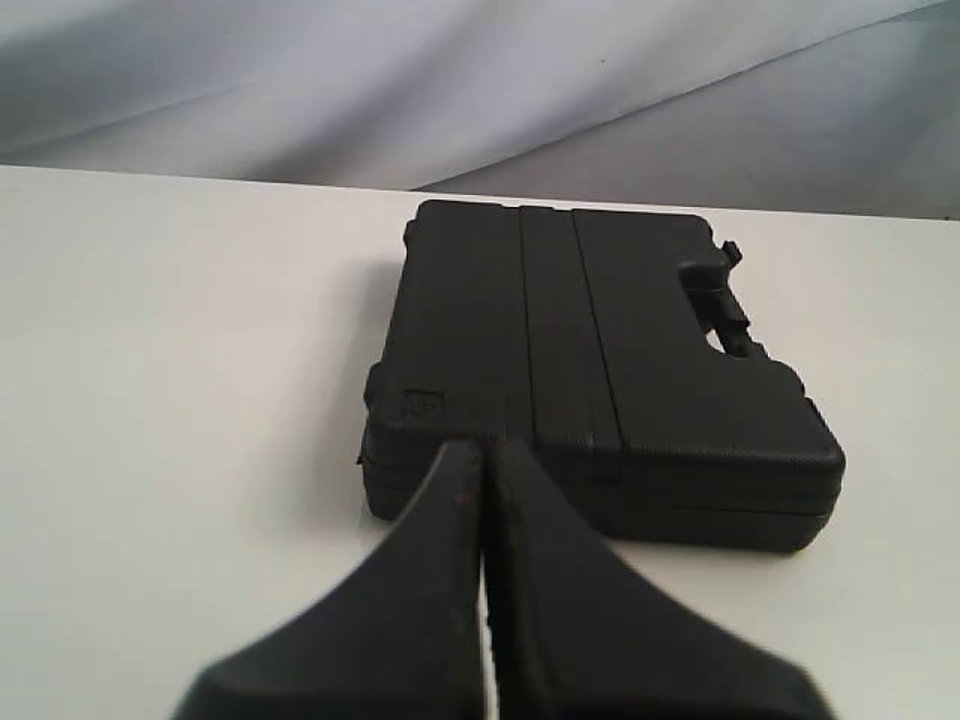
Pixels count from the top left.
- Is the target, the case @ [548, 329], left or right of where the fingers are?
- right
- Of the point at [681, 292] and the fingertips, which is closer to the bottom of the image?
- the fingertips
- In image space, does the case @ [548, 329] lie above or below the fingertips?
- above
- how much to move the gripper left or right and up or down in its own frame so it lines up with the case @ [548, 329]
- right by 3.6 cm; down by 6.6 cm
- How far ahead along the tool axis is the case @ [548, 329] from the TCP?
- 26.3 cm
